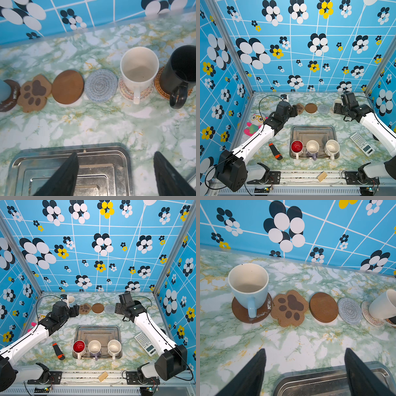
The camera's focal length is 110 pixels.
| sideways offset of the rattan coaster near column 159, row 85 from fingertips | 5.4 inches to the right |
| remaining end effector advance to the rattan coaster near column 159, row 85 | 9.5 inches |
